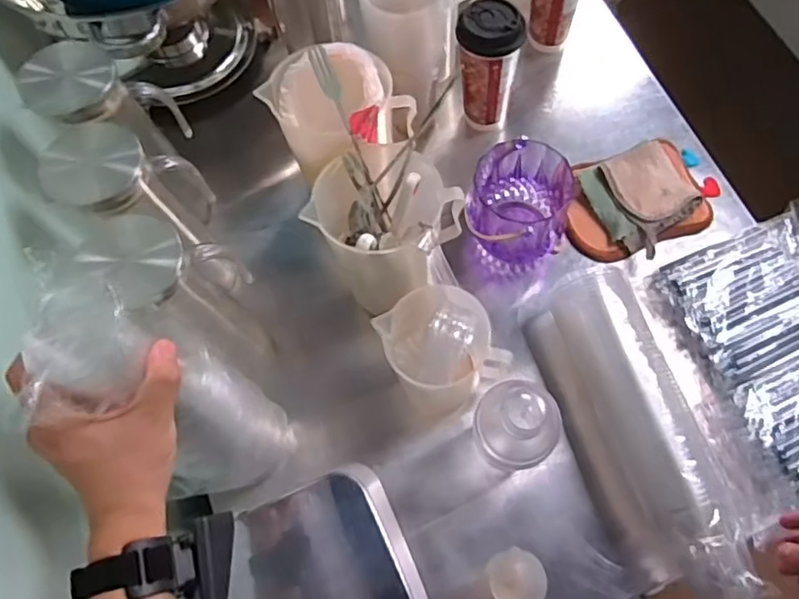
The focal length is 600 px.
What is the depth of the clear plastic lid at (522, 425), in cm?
58.9
